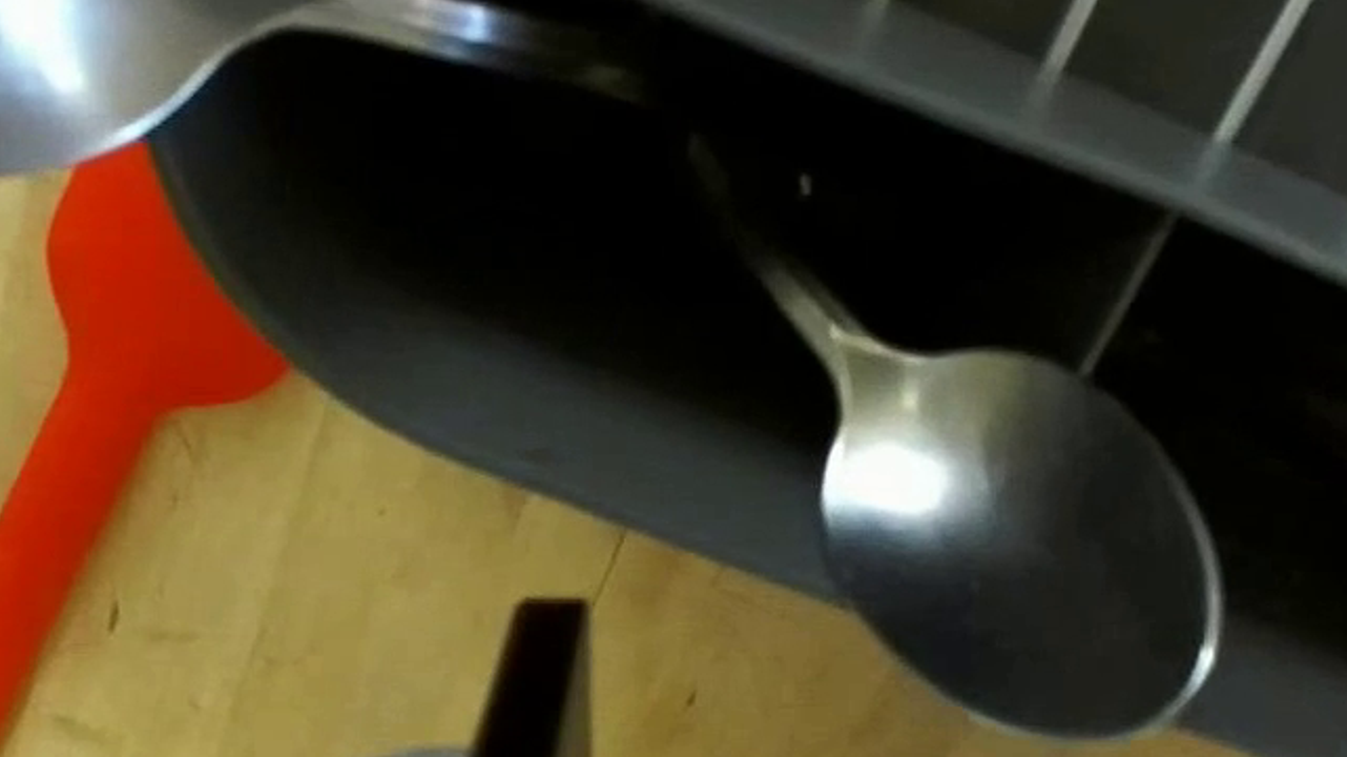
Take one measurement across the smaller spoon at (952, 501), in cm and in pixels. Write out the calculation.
Physical size: about 3.5 cm
Opposite edges: (890, 646), (1018, 353)
Size in the image = sqrt((1018 - 890)^2 + (646 - 353)^2) = 320 px
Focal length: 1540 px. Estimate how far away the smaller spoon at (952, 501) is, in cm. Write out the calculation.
Depth = focal length * physical size / size in the image = 1540 * 3.5 / 320 = 16.8 cm
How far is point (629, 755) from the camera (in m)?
0.371
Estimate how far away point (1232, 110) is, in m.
0.250
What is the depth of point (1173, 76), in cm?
24.9
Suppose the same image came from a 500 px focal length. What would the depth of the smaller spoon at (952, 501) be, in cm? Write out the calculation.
Depth = focal length * physical size / size in the image = 500 * 3.5 / 320 = 5.5 cm
